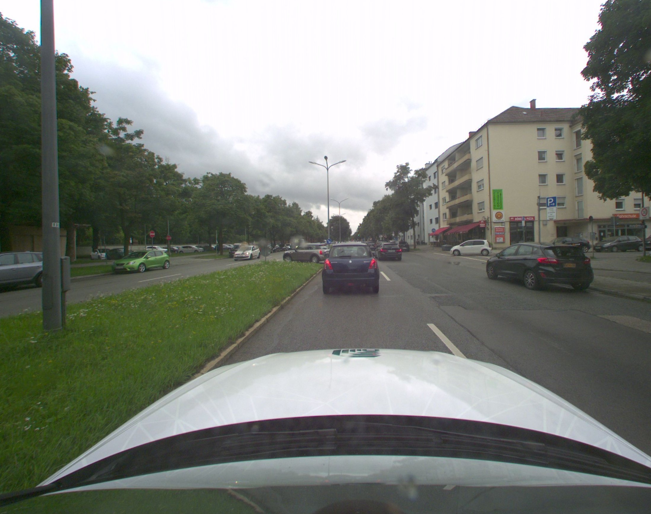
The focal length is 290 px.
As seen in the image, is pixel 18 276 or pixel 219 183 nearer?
pixel 18 276

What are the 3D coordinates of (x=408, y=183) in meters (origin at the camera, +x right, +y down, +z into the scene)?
(11.78, -10.22, 39.32)

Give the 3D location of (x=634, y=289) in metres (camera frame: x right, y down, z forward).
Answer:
(8.83, 0.93, 7.52)

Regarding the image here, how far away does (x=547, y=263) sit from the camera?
787 centimetres

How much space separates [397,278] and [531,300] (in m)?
5.07

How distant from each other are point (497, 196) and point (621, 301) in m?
29.3

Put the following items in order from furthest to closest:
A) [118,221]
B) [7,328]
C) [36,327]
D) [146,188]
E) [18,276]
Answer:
[118,221]
[146,188]
[18,276]
[7,328]
[36,327]

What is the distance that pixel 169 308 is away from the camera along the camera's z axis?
6313 millimetres

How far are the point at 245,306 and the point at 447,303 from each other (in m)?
4.59

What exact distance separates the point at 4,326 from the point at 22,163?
15997 mm

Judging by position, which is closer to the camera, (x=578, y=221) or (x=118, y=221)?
(x=578, y=221)

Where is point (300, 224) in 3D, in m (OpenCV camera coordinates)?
(-6.57, -8.97, 79.64)

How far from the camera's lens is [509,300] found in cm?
696

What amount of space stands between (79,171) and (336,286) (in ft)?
51.6

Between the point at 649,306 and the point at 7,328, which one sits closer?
the point at 7,328

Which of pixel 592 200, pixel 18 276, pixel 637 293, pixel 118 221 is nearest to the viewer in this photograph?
pixel 637 293

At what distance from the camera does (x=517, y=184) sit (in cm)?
3139

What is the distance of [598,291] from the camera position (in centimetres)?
787

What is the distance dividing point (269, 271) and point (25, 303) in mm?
7338

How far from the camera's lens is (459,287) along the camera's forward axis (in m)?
9.00

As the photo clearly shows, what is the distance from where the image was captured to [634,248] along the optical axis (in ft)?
76.8

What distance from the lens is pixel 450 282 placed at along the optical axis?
10.0 meters

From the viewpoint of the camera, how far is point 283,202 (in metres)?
63.7
